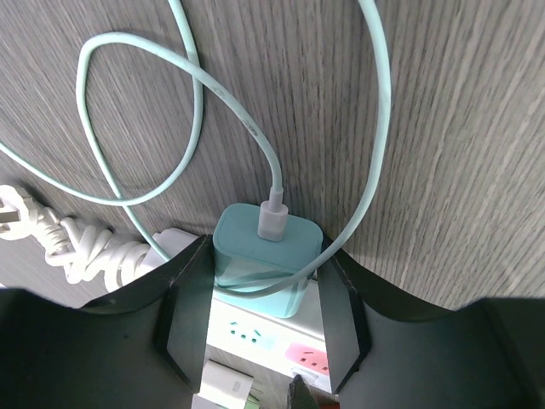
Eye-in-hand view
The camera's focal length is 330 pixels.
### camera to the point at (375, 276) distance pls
9.7 centimetres

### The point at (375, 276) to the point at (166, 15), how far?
9.7 centimetres

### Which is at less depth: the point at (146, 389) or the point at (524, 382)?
The point at (524, 382)

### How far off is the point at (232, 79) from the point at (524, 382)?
9.9 centimetres

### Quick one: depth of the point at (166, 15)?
9.6 centimetres

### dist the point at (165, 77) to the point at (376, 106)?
7.0 centimetres

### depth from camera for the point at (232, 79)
10.4 centimetres

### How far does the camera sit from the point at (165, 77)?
11.2 centimetres

